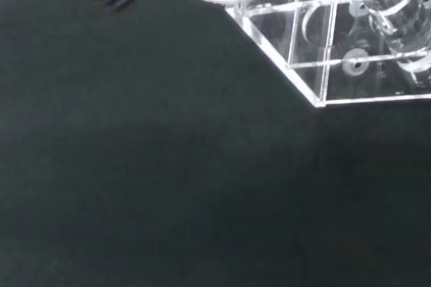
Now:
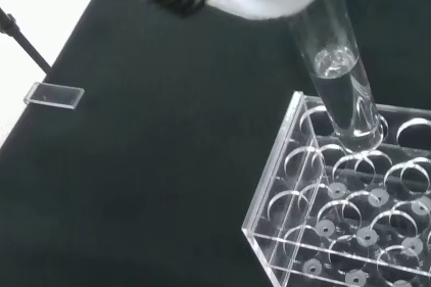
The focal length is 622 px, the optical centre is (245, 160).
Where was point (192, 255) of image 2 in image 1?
[199, 95]
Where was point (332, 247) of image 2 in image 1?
[376, 27]
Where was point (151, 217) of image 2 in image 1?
[140, 64]
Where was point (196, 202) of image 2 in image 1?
[189, 30]
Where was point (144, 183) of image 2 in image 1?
[122, 27]
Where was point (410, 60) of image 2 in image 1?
out of view
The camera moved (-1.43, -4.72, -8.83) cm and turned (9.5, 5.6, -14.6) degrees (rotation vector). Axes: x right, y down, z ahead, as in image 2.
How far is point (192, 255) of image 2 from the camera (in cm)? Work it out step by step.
In image 1: (199, 95)
Lens distortion: small
With the camera's turn undone = (199, 95) rotated by (-9.5, -5.6, 14.6) degrees = (143, 180)
Disparity in y = 180 − 255 = -75 px
Pixels from centre = 180 − 160 = 20 px
Depth = (focal length × move down − pixels from centre × move ahead) / disparity = (622 × (-4.72) − 20 × (-8.83)) / (-75) = (-2935.84 − (-176.6)) / (-75) = -2759.24 / (-75) = 36.8 cm
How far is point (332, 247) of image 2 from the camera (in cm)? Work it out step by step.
In image 1: (376, 27)
Lens distortion: small
With the camera's turn undone = (376, 27) rotated by (-9.5, -5.6, 14.6) degrees = (328, 161)
Disparity in y = 161 − 247 = -86 px
Pixels from centre = 161 − 160 = 1 px
Depth = (focal length × move down − pixels from centre × move ahead) / disparity = (622 × (-4.72) − 1 × (-8.83)) / (-86) = (-2935.84 − (-8.83)) / (-86) = -2927.01 / (-86) = 34.0 cm
